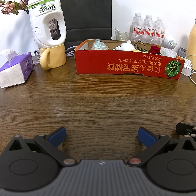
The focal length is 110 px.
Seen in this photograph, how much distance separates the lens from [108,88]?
24.8cm

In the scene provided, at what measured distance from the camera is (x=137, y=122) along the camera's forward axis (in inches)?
6.56

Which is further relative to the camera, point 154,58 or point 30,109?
point 154,58

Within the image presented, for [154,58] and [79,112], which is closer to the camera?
[79,112]

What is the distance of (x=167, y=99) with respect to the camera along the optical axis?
0.212 meters

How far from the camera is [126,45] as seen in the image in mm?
327

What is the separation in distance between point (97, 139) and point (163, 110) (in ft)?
0.448

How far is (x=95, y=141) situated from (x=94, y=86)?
13.9cm

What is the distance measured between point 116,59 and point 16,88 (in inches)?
11.63

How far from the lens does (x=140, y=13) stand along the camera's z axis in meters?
0.443

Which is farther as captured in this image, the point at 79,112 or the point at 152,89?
the point at 152,89

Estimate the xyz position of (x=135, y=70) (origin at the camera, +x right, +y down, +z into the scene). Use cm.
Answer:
(10.1, -7.5, 29.1)

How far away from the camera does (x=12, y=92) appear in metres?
0.254

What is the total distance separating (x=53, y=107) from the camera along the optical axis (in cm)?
20.1

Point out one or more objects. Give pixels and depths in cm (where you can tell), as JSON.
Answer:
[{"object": "white plush toy", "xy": [126, 46], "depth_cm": 32.6}, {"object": "red cardboard box", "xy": [123, 65], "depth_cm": 28.3}, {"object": "clear bag", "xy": [98, 45]}, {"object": "yellow mug", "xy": [53, 56], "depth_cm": 34.1}, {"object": "small white box", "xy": [168, 52], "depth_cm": 27.1}, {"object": "purple tissue pack", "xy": [15, 69], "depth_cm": 25.2}]

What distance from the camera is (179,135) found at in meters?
0.137

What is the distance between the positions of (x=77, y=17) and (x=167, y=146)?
0.539 metres

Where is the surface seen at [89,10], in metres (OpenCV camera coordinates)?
(-0.040, -0.383, 0.380)
